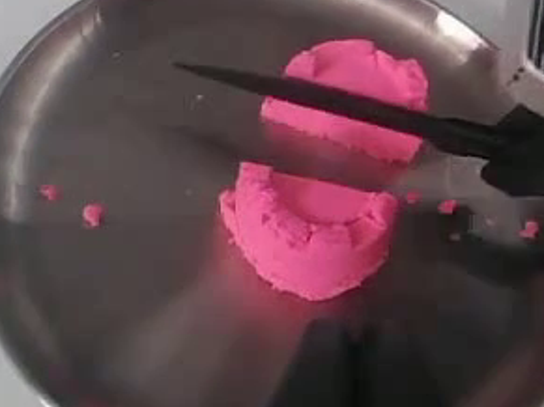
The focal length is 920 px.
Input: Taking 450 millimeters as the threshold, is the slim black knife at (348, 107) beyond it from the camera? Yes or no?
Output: no
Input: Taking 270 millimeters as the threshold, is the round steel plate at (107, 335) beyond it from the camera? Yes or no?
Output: yes
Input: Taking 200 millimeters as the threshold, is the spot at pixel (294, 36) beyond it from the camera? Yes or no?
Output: yes
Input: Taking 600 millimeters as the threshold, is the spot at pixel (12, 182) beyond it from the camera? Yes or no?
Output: no
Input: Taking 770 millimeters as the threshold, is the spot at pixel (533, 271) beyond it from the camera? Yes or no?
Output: no
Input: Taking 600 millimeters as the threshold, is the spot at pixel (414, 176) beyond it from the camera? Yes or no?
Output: no
